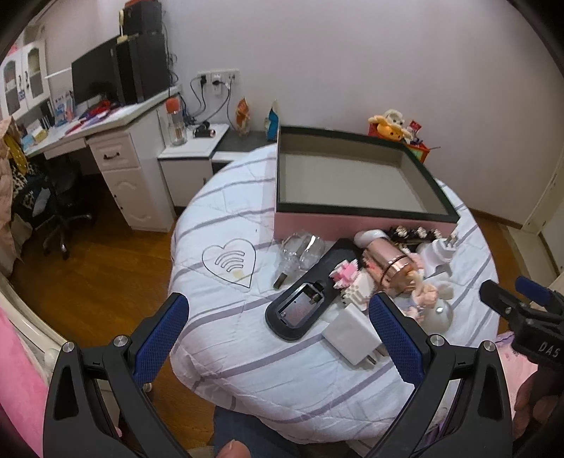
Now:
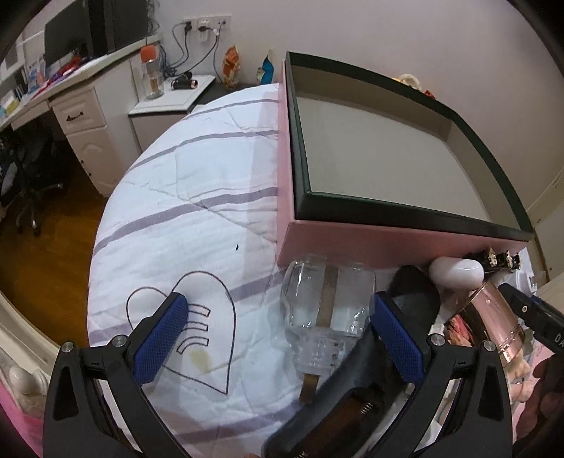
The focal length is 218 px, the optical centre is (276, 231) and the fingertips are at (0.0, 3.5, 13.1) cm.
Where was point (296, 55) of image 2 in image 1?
[285, 128]
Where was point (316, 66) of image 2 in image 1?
[300, 133]
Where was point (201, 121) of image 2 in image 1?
[232, 174]
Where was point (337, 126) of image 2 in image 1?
[311, 171]
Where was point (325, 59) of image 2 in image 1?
[307, 128]
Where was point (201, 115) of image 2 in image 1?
[231, 170]
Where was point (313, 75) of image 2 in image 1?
[298, 139]
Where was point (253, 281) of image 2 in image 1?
[263, 243]
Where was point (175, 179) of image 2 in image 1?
[224, 204]
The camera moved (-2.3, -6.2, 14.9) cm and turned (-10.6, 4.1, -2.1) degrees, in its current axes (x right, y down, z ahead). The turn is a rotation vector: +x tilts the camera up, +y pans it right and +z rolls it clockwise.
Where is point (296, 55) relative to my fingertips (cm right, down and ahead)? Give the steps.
In image 1: (285, 128)
Lens distortion: too large to triangulate
Depth ~ 19.2 cm
Right of the camera ~ 2.3 cm
Down from the camera ~ -20.7 cm
From the fingertips = (right, down, depth) - fingertips = (2.3, -20.7, 19.2) - (0.0, 3.5, 13.1) = (2.3, -24.2, 6.1) cm
Between the fingers? no
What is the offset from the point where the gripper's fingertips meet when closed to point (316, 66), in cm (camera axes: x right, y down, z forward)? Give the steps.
In image 1: (300, 133)
Lens distortion: too large to triangulate
Depth ~ 20.3 cm
Right of the camera ~ 4.8 cm
Down from the camera ~ -20.0 cm
From the fingertips = (right, down, depth) - fingertips = (4.8, -20.0, 20.3) - (0.0, 3.5, 13.1) = (4.8, -23.5, 7.2) cm
Between the fingers? no
